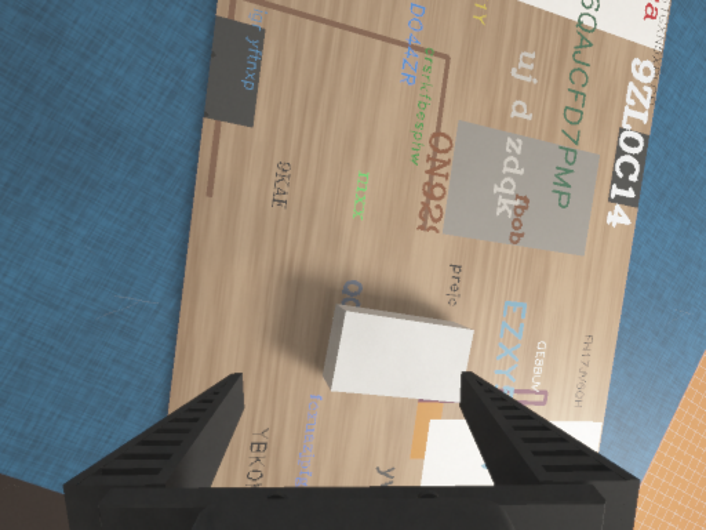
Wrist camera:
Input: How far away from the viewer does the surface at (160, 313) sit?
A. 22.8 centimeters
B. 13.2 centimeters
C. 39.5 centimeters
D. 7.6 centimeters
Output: A
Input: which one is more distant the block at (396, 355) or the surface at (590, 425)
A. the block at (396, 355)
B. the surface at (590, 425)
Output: B
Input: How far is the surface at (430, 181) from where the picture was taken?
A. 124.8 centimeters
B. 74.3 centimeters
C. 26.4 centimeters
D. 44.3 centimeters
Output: C
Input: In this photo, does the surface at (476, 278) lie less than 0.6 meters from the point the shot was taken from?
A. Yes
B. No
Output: A
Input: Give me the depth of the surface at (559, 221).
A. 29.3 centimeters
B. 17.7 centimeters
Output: A
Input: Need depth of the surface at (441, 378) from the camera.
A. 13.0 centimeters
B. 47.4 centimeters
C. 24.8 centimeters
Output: C
